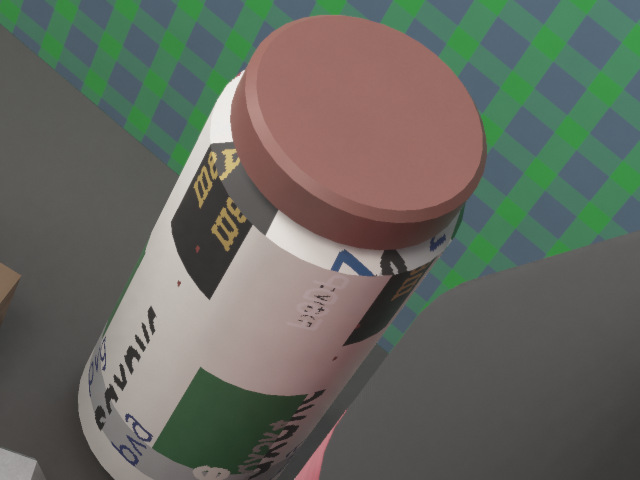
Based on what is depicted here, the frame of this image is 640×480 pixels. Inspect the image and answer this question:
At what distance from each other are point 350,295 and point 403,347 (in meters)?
0.087

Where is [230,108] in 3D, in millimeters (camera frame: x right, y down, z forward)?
(-21, -31, 414)

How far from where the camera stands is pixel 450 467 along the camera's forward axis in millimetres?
303

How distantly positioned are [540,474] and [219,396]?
0.549ft

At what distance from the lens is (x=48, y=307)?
1.730 feet

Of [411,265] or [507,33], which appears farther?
[507,33]

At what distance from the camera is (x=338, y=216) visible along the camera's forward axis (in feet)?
1.282

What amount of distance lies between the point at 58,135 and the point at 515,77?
384mm

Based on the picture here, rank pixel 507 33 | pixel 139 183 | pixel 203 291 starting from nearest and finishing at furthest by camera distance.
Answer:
pixel 203 291 → pixel 139 183 → pixel 507 33

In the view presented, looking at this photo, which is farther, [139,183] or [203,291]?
[139,183]

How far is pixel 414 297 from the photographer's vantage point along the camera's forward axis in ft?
3.390

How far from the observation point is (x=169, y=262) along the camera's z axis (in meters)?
0.435

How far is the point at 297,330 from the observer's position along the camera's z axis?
42.2 cm

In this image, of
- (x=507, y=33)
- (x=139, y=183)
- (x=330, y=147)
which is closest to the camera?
(x=330, y=147)

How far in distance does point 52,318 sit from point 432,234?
0.161 meters

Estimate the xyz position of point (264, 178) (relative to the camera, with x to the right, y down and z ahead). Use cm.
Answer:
(-1.2, -1.4, 39.5)

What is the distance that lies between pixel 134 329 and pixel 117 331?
0.55 inches

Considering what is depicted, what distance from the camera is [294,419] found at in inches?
18.18

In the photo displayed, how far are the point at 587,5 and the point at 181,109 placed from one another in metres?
0.299

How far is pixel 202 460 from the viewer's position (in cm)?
47.3

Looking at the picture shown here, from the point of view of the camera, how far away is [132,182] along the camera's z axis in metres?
0.565

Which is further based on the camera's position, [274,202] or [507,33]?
[507,33]

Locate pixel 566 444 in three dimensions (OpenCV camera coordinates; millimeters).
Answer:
(40, 33, 290)
